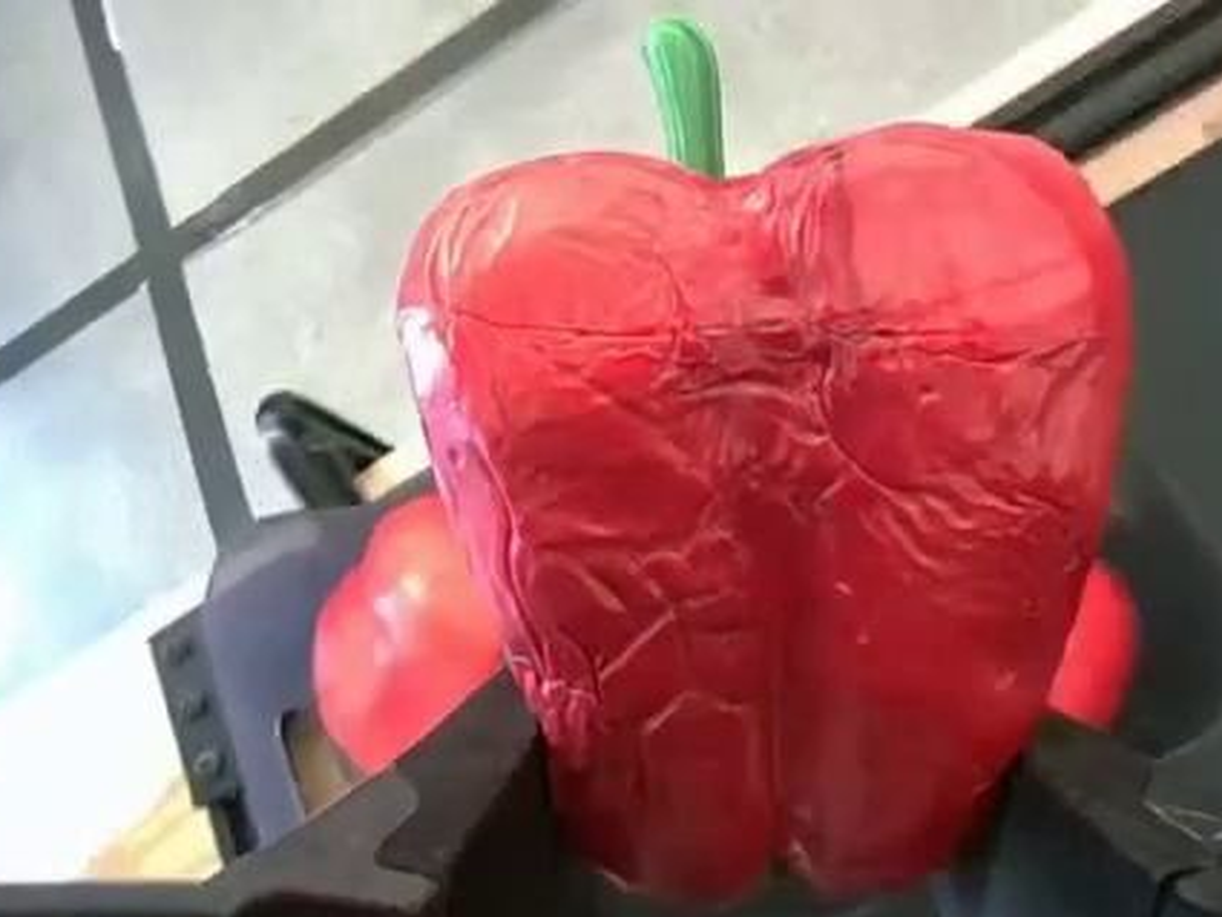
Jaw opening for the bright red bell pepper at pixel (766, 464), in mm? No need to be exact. approximately 51mm
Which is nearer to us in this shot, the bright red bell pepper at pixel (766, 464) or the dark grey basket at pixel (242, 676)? the bright red bell pepper
